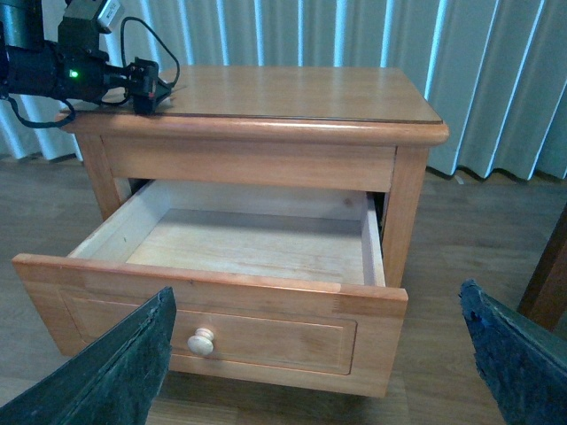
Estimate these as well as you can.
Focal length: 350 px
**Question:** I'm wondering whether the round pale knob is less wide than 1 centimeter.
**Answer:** No.

